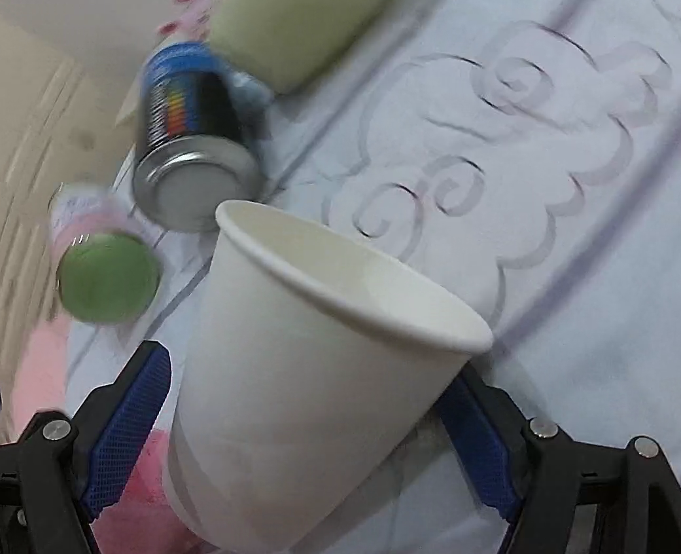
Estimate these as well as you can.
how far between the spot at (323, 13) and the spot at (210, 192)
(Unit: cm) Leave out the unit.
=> 10.6
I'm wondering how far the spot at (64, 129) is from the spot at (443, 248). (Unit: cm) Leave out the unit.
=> 197.7
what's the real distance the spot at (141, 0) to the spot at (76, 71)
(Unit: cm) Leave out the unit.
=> 61.2
